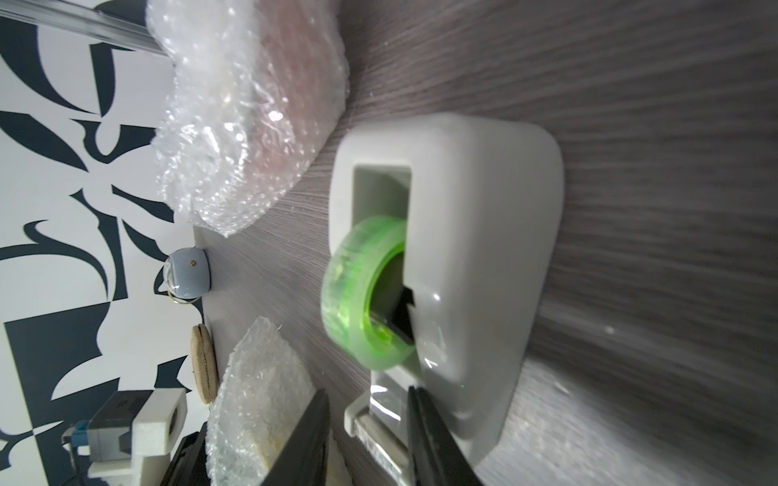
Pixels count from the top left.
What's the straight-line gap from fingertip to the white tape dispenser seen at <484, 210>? about 7.1 centimetres
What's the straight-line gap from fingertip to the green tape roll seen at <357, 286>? about 4.6 centimetres
